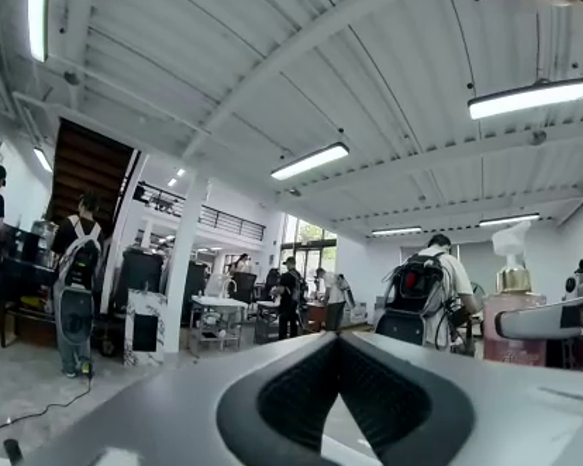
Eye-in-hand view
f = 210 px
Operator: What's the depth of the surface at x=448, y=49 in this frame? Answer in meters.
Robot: 1.006m.
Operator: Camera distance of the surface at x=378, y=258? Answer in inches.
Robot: 188.3in.
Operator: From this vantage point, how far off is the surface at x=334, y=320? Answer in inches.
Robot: 167.5in.
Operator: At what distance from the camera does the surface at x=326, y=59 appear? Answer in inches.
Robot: 57.2in.
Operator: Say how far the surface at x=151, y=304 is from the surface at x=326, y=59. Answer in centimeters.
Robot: 305.7cm.
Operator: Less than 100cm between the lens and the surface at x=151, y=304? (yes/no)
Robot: No.
